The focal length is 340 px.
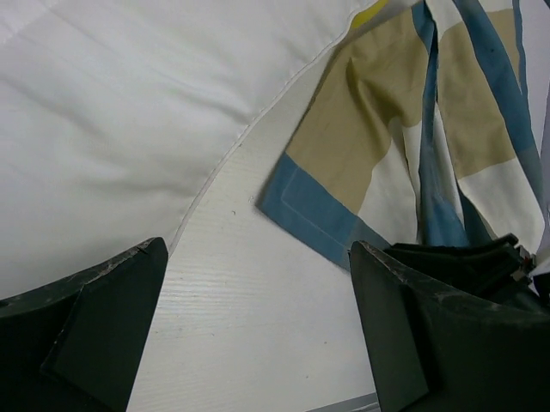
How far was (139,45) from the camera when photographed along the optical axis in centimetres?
15.9

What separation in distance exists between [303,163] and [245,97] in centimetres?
12.3

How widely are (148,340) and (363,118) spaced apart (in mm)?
286

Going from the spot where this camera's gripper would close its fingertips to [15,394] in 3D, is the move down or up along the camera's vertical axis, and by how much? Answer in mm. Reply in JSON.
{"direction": "down", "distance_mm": 21}

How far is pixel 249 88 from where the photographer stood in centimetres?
20.3

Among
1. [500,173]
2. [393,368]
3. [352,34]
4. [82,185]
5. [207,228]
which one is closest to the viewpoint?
[393,368]

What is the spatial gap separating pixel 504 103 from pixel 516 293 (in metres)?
0.263

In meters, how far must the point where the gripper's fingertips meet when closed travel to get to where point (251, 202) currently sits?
0.137

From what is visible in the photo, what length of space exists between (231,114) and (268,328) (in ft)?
0.642

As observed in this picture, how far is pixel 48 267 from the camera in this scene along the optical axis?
0.493ft

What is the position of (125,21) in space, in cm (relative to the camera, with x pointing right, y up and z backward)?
(-6.6, 8.7, -15.5)

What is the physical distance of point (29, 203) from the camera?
5.55 inches

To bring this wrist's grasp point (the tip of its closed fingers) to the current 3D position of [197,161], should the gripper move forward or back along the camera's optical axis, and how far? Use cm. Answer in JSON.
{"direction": "forward", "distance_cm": 3.9}

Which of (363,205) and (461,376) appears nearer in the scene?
(461,376)

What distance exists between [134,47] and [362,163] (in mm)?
260

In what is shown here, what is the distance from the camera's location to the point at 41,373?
0.233 feet

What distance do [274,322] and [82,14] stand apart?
0.861 ft

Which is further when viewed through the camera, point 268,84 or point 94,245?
point 268,84

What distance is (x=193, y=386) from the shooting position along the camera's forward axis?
26.4cm

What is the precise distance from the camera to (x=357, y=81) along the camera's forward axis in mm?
331

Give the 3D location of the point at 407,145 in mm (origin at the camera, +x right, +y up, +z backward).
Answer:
(156, 72, -377)

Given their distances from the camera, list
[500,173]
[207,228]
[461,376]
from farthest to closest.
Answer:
[500,173]
[207,228]
[461,376]

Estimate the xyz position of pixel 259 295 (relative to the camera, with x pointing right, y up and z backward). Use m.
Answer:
(-0.008, -0.076, -0.296)

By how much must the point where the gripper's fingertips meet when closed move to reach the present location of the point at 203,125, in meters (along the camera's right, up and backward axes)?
(-0.031, 0.063, -0.036)

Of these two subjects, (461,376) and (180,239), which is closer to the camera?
(461,376)

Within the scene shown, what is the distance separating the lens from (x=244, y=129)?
8.20 inches

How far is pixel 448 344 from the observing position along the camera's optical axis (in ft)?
0.224
